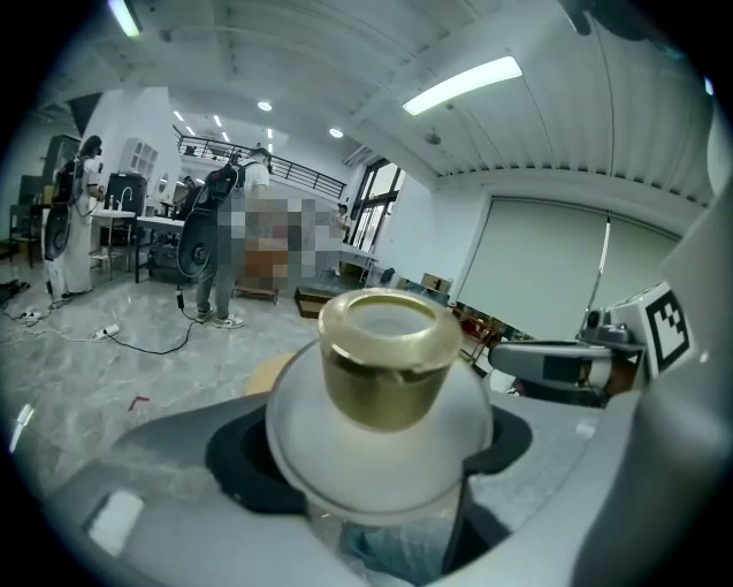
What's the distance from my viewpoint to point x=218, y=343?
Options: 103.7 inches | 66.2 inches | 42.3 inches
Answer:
42.3 inches
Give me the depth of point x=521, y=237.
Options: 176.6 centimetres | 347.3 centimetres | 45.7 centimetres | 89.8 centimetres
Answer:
176.6 centimetres
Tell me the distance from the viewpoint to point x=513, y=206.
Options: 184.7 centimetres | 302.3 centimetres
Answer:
184.7 centimetres
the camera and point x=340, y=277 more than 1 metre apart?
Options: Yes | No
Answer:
Yes
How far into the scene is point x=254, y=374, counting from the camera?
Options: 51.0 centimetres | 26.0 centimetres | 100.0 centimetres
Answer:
51.0 centimetres
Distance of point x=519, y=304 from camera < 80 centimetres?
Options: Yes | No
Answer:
No
